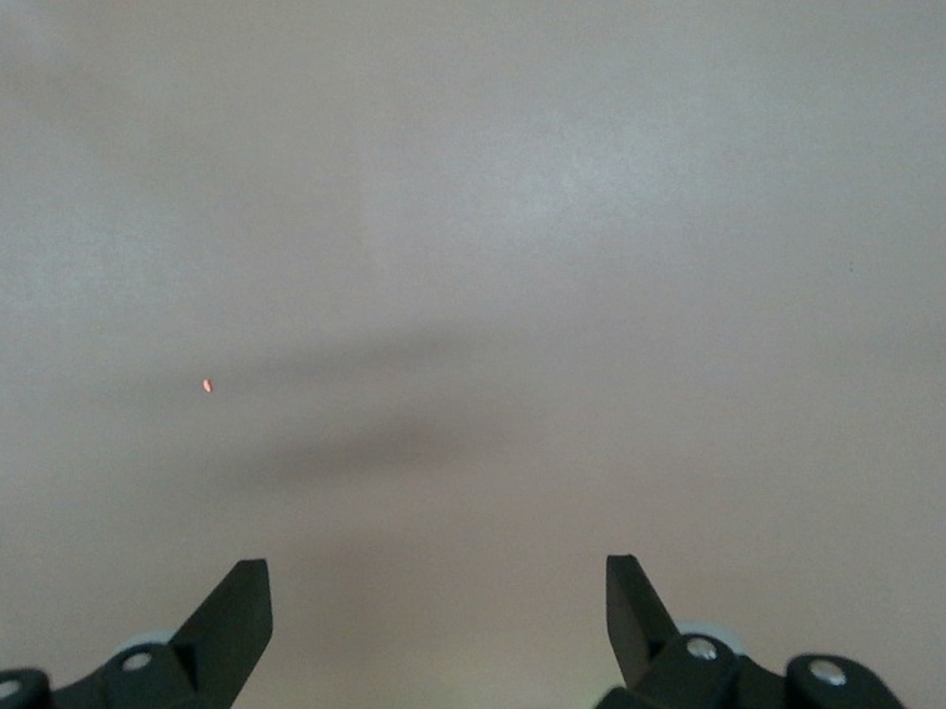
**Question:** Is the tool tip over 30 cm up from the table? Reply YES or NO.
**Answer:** YES

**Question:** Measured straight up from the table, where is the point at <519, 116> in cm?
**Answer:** 0.0

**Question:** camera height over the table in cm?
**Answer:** 57.5

